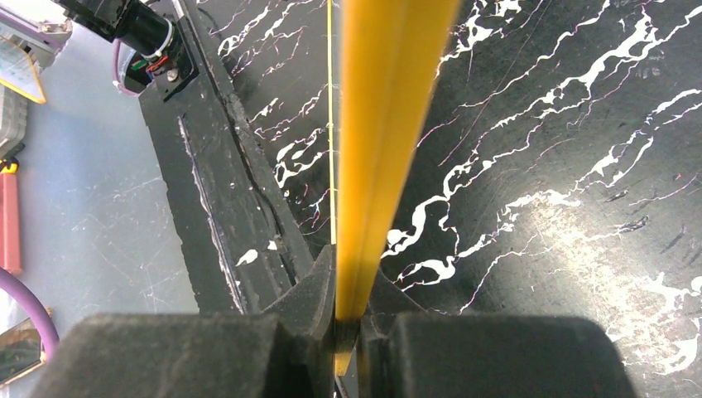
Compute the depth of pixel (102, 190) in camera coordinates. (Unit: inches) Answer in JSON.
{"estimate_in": 20.9}

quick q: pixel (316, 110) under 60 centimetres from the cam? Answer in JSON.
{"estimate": true}

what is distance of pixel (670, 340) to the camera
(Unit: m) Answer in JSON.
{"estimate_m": 0.218}

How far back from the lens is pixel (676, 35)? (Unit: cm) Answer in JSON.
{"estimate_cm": 25.2}

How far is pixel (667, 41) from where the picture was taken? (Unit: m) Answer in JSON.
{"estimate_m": 0.253}

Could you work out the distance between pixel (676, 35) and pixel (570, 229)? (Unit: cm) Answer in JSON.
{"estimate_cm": 15.6}

